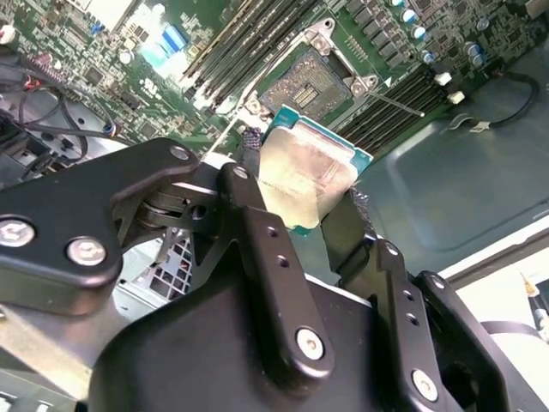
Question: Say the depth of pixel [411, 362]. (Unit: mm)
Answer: 71

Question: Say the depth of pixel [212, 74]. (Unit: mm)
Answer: 268

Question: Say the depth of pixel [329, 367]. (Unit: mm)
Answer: 60

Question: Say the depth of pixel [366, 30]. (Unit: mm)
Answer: 245

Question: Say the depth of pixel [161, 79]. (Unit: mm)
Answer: 276

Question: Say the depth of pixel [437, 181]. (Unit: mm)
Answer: 247

